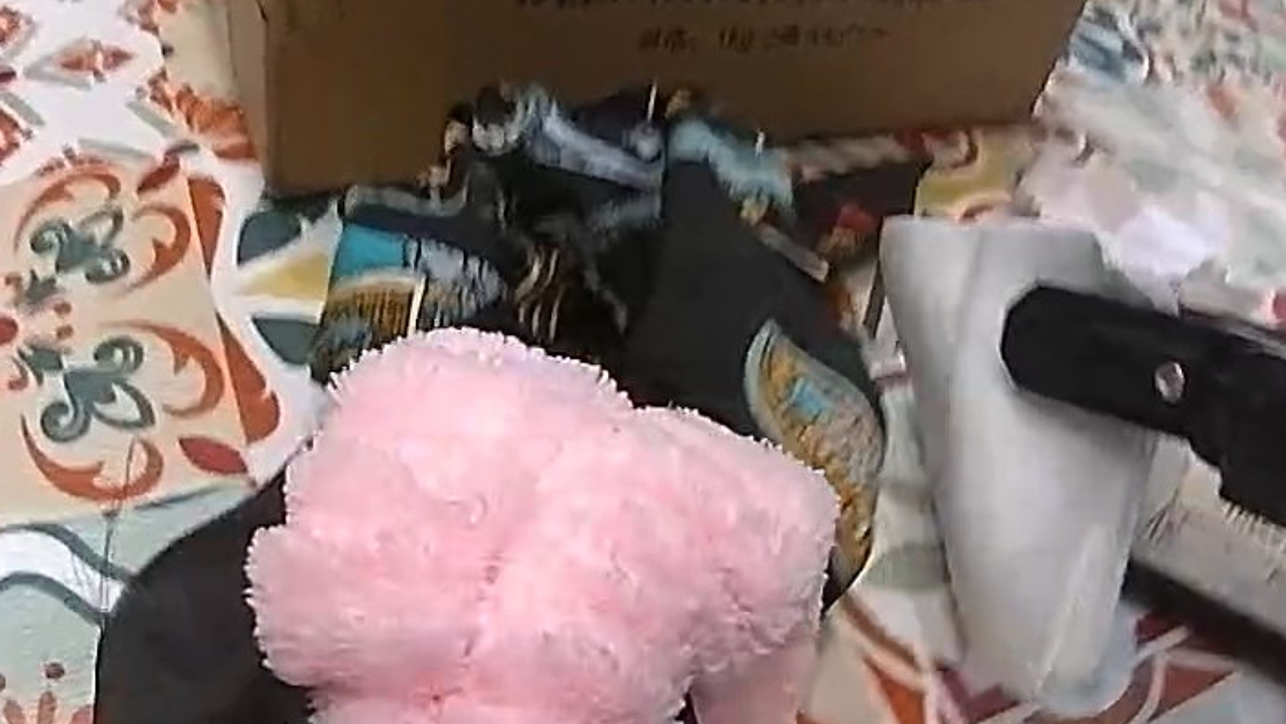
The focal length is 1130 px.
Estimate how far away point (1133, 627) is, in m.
0.198
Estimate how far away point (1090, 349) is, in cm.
15.5
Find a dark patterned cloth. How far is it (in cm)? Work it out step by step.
Position in the image: (631, 233)
Edges: (339, 240), (865, 369)
Span in pixels = √((865 - 339)² + (369 - 240)²) = 542 px
Actual span ≈ 8.6 cm
Depth = focal length · actual span / span in pixels = 1130 · 8.6 / 542 = 17.9 cm
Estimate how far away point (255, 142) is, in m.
0.250
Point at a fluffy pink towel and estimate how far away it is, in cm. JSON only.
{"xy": [508, 565], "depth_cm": 9.2}
